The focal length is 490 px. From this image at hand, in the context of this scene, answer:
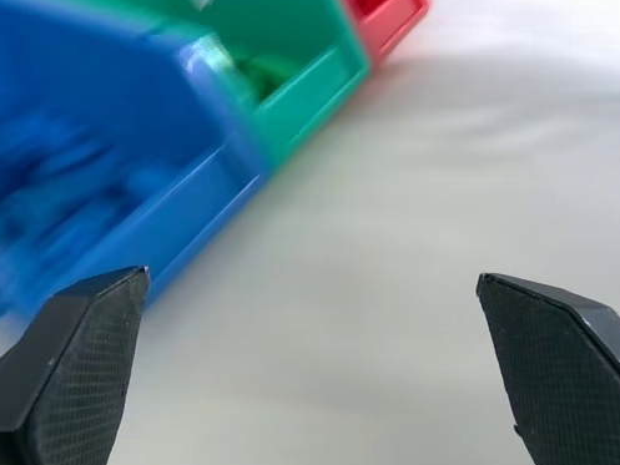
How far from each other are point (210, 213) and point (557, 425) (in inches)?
5.87

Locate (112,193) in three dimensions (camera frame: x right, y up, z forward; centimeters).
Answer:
(-9.6, 1.9, 23.5)

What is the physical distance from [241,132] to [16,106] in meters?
0.145

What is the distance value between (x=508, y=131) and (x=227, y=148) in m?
0.194

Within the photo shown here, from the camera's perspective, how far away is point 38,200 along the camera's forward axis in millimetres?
235

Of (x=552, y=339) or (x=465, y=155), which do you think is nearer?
(x=552, y=339)

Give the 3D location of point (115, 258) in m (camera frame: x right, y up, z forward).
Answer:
(-0.067, -0.009, 0.165)

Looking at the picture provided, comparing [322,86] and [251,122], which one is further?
[322,86]

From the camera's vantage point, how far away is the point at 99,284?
7.9 cm

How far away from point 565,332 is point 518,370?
0.055ft

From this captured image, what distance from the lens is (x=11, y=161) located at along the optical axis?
25.1 centimetres

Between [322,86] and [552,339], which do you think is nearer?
[552,339]

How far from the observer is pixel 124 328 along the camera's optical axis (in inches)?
3.28

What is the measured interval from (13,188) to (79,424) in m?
0.220

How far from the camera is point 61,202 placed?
23.3 centimetres

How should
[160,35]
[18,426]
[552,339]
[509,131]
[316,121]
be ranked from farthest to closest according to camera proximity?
[509,131], [316,121], [160,35], [552,339], [18,426]

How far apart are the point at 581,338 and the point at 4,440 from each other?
75mm

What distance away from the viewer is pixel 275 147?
0.230 metres

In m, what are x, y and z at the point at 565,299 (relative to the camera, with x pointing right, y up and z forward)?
(0.040, -0.011, 0.080)

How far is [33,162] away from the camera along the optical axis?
0.250 metres

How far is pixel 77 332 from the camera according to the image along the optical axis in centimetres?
6.5

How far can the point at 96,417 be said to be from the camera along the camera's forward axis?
6.9 centimetres

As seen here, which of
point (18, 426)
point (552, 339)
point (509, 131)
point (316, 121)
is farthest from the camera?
point (509, 131)
